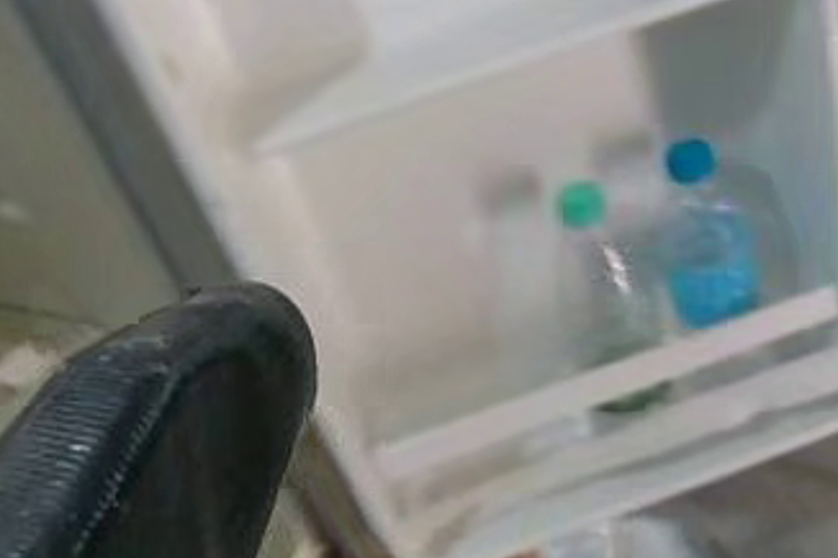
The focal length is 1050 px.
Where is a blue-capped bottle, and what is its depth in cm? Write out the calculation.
Position in the image: (708, 245)
Opposite edges: (661, 241), (751, 221)
Size in pixels = sqrt((751 - 661)^2 + (241 - 221)^2) = 92 px
Actual size: about 6.1 cm
Depth = focal length * actual size / size in pixels = 1050 * 6.1 / 92 = 69.6 cm
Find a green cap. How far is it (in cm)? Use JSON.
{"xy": [582, 204], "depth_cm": 63.9}
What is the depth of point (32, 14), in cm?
54.9
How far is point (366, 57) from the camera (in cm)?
57.6
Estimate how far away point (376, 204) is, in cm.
63.6
